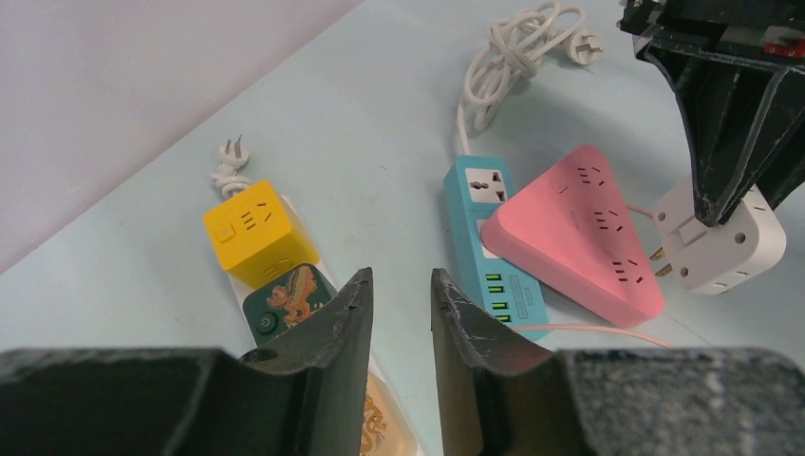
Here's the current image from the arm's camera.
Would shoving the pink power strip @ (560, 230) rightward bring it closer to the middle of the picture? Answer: no
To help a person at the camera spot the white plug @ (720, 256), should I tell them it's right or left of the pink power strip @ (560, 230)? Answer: right
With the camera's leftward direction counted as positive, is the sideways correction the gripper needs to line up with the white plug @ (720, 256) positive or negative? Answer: negative
